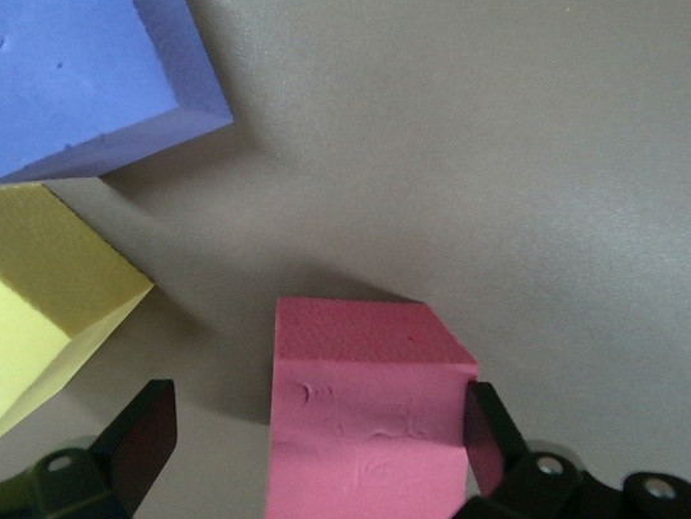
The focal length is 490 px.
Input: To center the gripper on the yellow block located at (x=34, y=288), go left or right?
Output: Left
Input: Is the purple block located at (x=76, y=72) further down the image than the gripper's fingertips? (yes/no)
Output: No
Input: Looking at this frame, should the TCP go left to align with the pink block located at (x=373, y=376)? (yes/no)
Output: No
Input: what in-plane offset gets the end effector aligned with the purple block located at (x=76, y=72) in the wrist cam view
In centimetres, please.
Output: 6.2 cm left, then 10.5 cm up
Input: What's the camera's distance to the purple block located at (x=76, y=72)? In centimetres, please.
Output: About 12.8 cm
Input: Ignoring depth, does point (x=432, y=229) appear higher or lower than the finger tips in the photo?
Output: Higher
